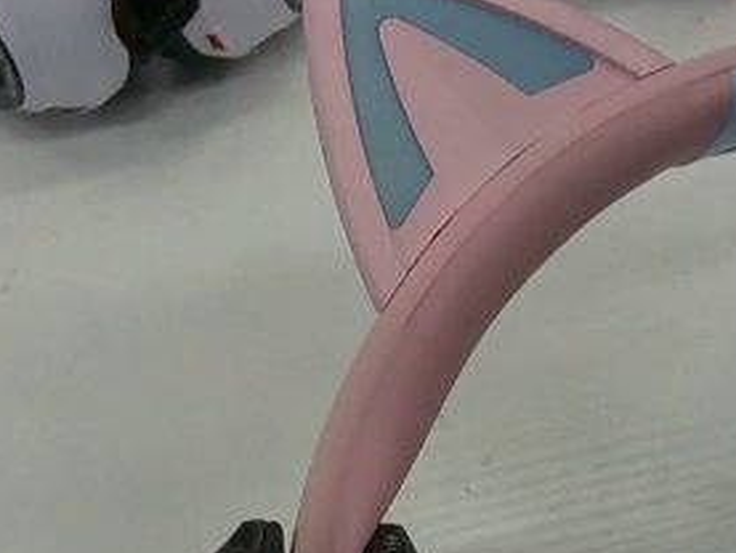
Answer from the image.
- depth from camera for the surface at (x=290, y=78)
Give it in mm. A rough figure will do.
- 373 mm
- Estimate the camera's range to the surface at (x=450, y=200). Give it in mm. A rough figure will do.
- 134 mm
- What is the distance between the camera and the surface at (x=248, y=272) (mm)? A rough figure will do.
- 337 mm
- How far does the camera sit from the surface at (x=378, y=477) (mm)? A rough figure will do.
- 122 mm
